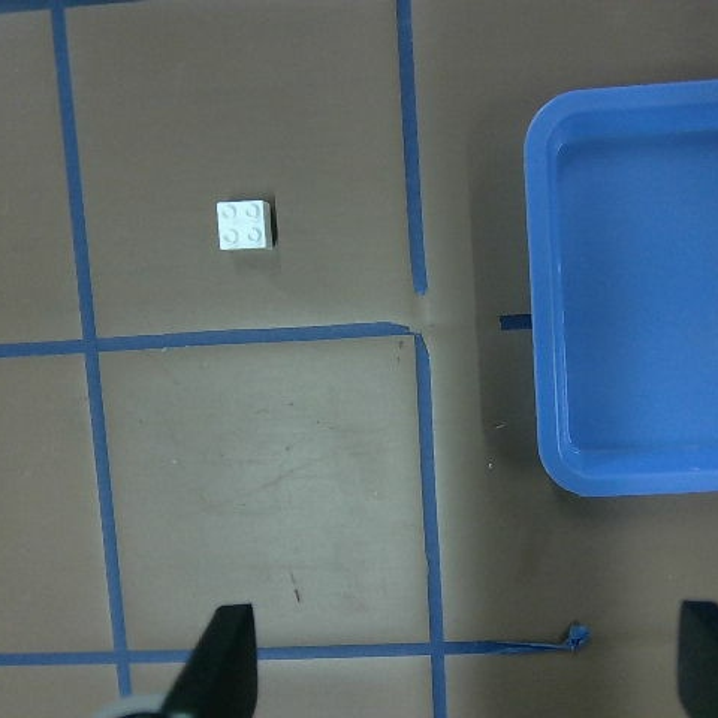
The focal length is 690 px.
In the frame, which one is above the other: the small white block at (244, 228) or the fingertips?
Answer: The small white block at (244, 228).
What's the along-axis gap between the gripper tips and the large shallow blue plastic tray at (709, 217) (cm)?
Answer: Approximately 32.8 centimeters.
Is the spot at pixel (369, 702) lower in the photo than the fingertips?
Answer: Yes.
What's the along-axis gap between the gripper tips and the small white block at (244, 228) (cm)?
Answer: Approximately 32.4 centimeters.
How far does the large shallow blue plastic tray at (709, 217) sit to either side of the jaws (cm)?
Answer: 18.4 centimeters right.
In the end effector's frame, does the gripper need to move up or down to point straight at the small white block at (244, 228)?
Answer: Up.
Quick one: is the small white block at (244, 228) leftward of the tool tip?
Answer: Yes.
